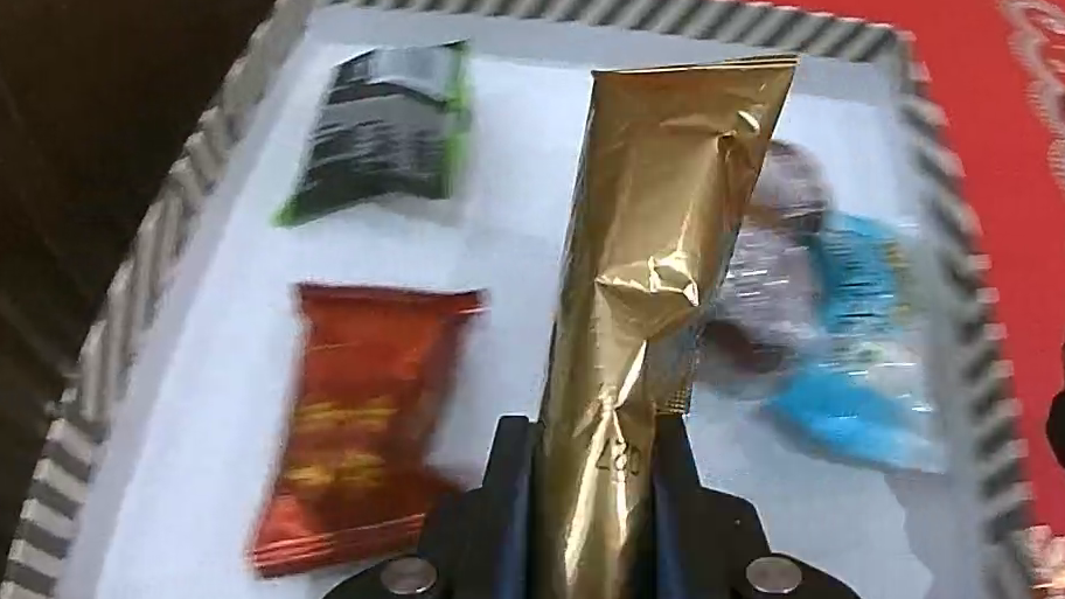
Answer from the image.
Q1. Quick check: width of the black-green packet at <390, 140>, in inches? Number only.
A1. 1.9

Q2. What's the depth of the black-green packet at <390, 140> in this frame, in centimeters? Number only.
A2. 19.9

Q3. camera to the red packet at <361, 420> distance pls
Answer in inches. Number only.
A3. 5.8

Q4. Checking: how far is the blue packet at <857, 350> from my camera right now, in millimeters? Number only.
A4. 173

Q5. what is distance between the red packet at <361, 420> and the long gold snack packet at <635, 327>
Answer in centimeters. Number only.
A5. 7.1

